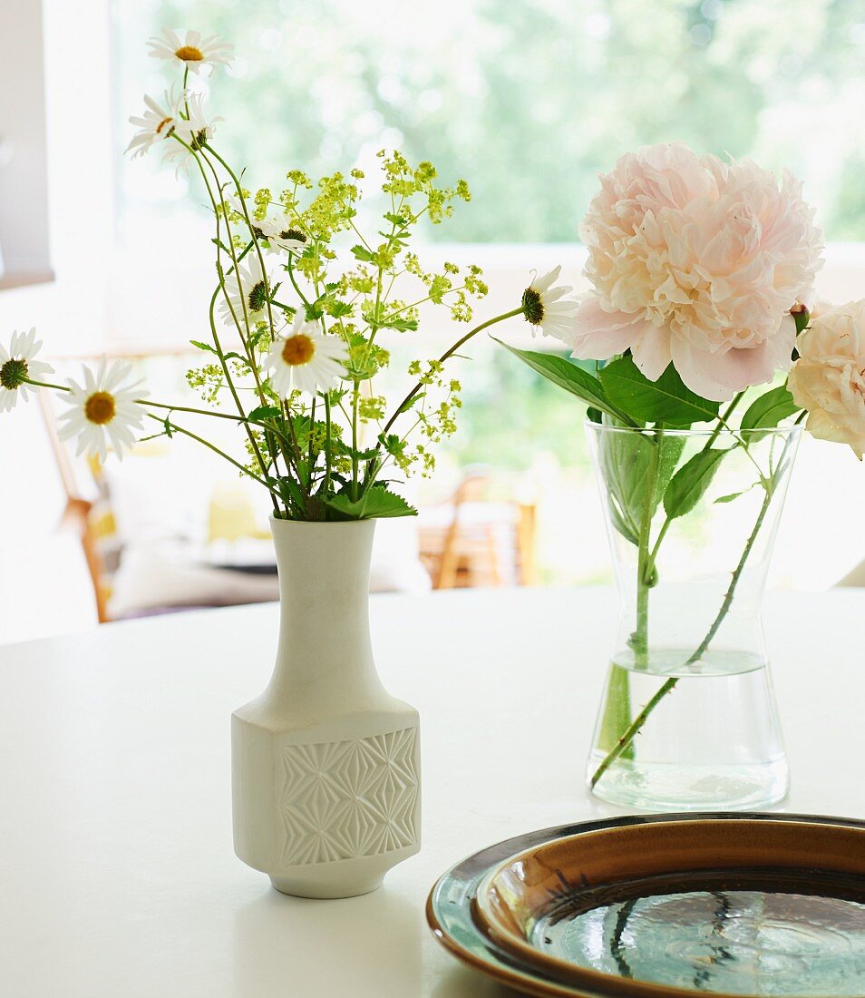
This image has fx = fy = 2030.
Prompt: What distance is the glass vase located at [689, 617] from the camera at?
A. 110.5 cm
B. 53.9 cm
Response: A

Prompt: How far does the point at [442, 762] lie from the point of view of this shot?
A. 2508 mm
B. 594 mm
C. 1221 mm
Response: C

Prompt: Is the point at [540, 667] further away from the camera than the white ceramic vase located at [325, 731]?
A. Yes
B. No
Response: A

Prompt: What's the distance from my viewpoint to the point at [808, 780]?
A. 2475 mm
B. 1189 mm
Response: B

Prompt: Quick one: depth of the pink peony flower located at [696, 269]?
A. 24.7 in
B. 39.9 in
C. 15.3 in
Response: B

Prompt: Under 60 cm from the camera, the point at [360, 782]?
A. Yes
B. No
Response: B

